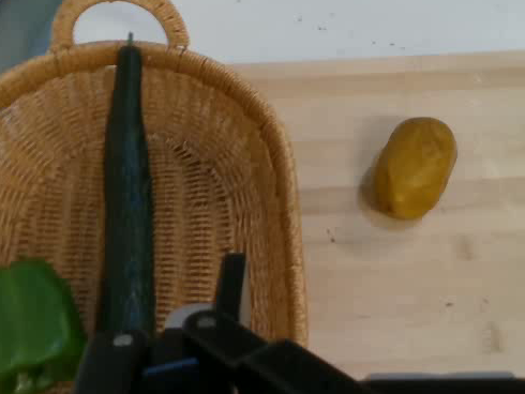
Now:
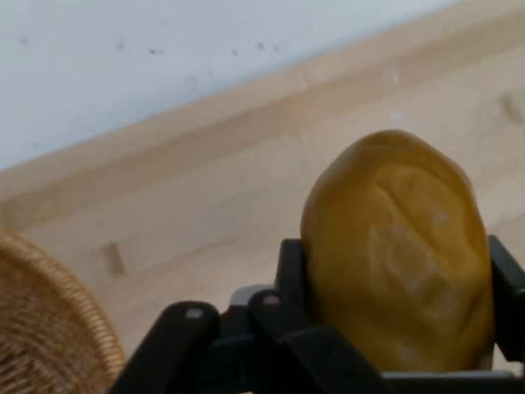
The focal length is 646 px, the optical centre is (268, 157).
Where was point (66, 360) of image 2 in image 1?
[233, 173]
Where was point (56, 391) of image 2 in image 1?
[222, 188]
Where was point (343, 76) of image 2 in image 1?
[444, 70]
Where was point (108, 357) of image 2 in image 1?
[283, 149]
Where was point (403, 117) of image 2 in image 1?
[478, 103]
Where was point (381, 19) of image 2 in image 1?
[477, 46]
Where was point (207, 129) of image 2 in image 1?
[346, 76]
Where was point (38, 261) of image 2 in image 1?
[250, 94]
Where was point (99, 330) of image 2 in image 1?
[280, 135]
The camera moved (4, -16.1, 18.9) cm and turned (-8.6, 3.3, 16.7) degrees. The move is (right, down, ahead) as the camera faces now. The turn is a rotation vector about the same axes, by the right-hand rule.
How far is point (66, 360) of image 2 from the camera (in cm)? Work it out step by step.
Match in image 1: (233, 173)
Lens distortion: small
Corrected for the turn = (233, 173) rotated by (8.6, -3.3, -16.7) degrees = (188, 92)
Disparity in y = 92 - 360 = -268 px
Pixels from centre = 92 - 157 = -65 px
Depth = (focal length * move down - pixels from centre * move ahead) / disparity = (646 * (-16.1) - (-65) * 18.9) / (-268) = (-10400.6 - (-1228.5)) / (-268) = -9172.1 / (-268) = 34.2 cm
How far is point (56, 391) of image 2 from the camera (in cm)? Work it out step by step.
Match in image 1: (222, 188)
Lens distortion: small
Corrected for the turn = (222, 188) rotated by (8.6, -3.3, -16.7) degrees = (182, 110)
Disparity in y = 110 - 391 = -281 px
Pixels from centre = 110 - 157 = -47 px
Depth = (focal length * move down - pixels from centre * move ahead) / disparity = (646 * (-16.1) - (-47) * 18.9) / (-281) = (-10400.6 - (-888.3)) / (-281) = -9512.3 / (-281) = 33.9 cm
